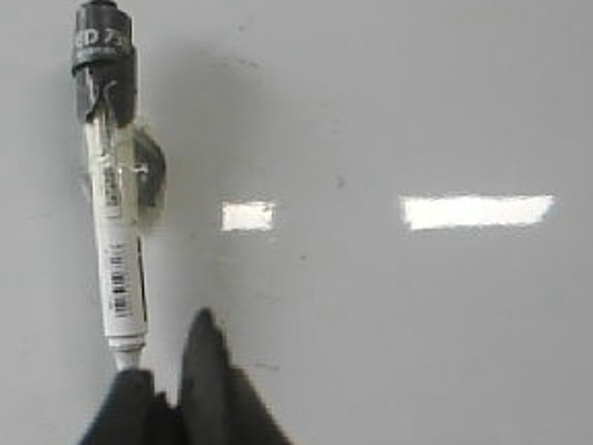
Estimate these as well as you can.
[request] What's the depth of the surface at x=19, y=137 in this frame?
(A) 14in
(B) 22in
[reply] A
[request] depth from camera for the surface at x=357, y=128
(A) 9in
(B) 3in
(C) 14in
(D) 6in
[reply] C
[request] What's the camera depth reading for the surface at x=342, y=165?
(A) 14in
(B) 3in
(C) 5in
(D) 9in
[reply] A
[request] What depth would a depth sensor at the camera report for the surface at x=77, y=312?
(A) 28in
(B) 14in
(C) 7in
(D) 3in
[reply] B
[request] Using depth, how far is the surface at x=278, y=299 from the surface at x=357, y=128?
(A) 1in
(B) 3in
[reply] B
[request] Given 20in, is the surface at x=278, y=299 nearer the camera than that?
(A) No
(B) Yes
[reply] B
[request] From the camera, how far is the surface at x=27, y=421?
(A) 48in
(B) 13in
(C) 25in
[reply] B
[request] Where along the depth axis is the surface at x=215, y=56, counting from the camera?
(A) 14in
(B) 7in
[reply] A
